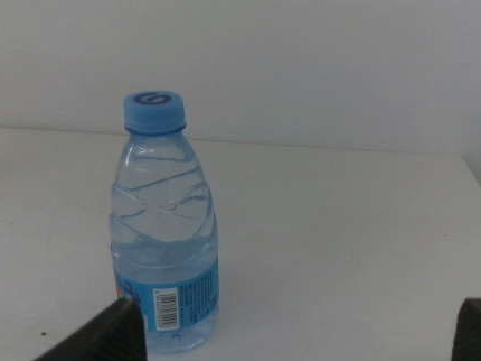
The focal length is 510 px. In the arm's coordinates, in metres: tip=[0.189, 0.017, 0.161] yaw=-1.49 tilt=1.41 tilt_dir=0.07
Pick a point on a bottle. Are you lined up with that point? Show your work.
Bottle: pixel (162, 219)
Where the gripper would land if it went straight down: below the image
Error right in the image ≈ -0.065 m
Error up in the image ≈ 0.158 m
Image right, in the arm's axes = (cos(yaw), sin(yaw)) = (cos(-1.49), sin(-1.49)) = (0.081, -0.997)
Image up, in the arm's axes = (-sin(yaw), cos(yaw)) = (0.997, 0.081)
Move = error right × image right + error up × image up = -0.065 × (0.081, -0.997) + 0.158 × (0.997, 0.081) = (0.152, 0.078) m
New position = tip + move = (0.189, 0.017) + (0.152, 0.078) = (0.341, 0.095) m
Length of the move = √(0.152² + 0.078²) = 0.171 m
Lined up (within 0.02 m)? 0.171 ≥ 0.02, so no
